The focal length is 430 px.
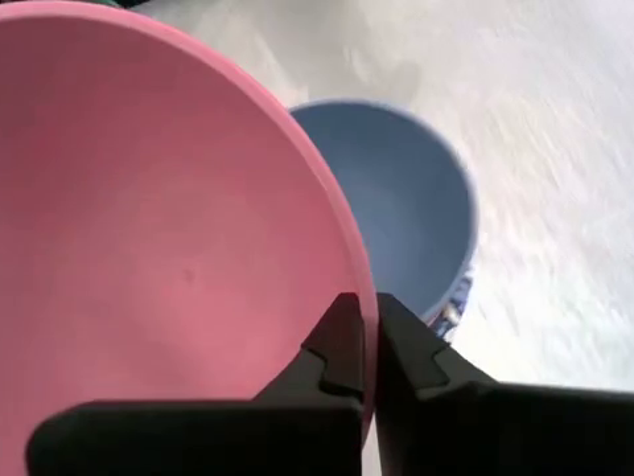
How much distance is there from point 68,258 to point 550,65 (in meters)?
0.455

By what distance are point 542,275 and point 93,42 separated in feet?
1.131

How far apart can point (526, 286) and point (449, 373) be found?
0.311m

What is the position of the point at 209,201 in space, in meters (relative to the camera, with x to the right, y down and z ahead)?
(-0.031, -0.010, 0.122)

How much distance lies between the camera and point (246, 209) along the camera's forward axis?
0.119 metres

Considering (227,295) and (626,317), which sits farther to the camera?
(626,317)

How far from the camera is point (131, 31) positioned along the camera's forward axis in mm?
90

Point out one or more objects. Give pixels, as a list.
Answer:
- slate-blue bowl (408, 198)

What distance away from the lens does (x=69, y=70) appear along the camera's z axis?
10.2cm

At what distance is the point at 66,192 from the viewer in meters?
0.126

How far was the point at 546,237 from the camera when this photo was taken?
35.2cm

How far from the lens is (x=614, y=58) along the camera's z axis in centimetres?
41.0

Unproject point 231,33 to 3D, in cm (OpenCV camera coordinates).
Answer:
(-9.9, -23.7, 49.2)

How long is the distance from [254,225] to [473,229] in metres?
0.159

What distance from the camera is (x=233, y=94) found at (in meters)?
0.097

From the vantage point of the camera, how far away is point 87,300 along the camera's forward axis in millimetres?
135

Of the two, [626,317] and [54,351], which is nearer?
[54,351]

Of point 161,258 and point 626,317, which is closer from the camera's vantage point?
point 161,258
